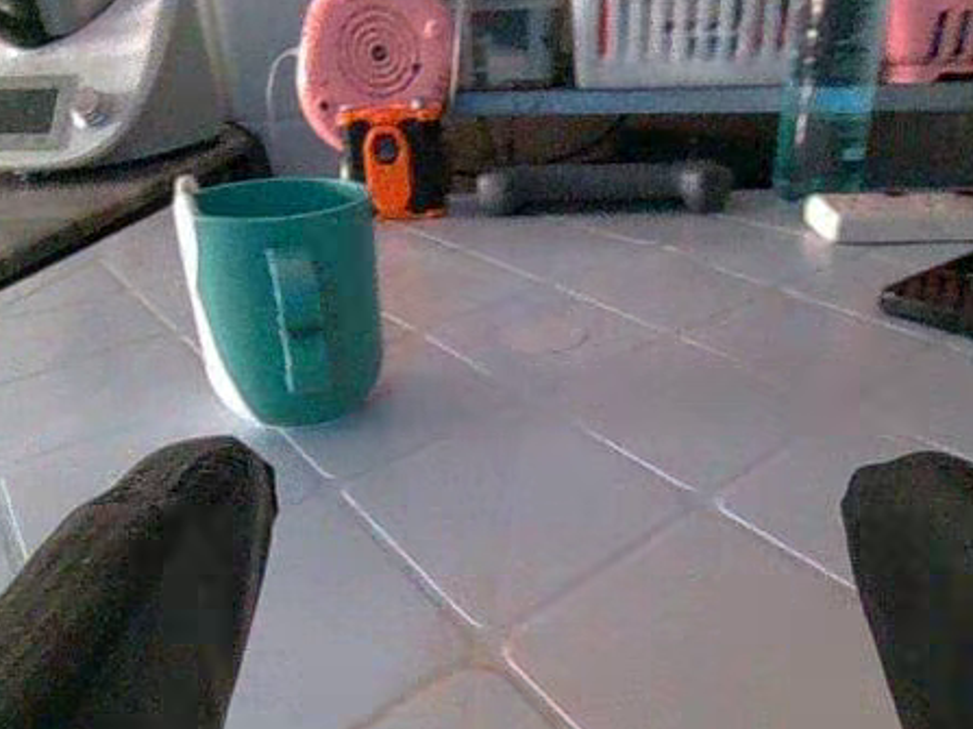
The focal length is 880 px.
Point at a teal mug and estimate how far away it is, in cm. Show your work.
Pixel: (277, 251)
Endpoints: (192, 304), (375, 290)
Apparent size = sqrt((375 - 192)^2 + (304 - 290)^2) = 184 px
Physical size ≈ 7.0 cm
Depth = focal length * physical size / apparent size = 880 * 7.0 / 184 = 33.5 cm
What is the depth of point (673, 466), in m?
0.34
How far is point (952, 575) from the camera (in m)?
0.08
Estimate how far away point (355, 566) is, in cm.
28.6
